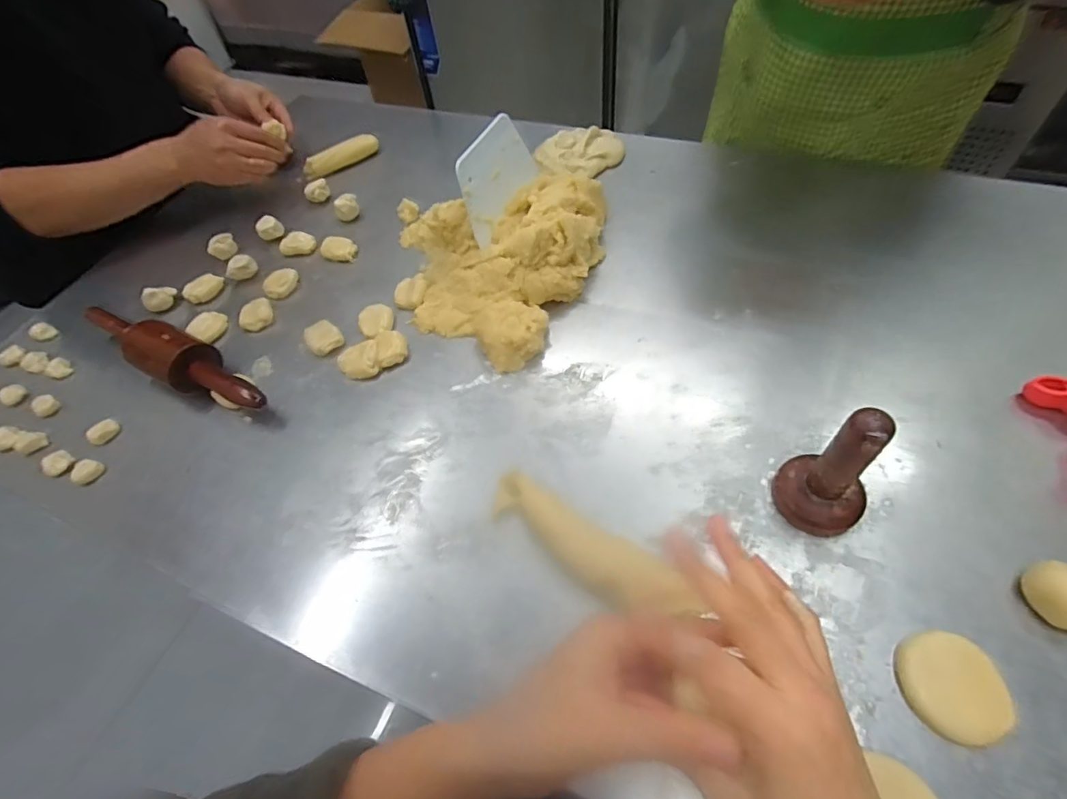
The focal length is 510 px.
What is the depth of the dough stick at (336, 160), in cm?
80.1
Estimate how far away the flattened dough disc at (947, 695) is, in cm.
35.3
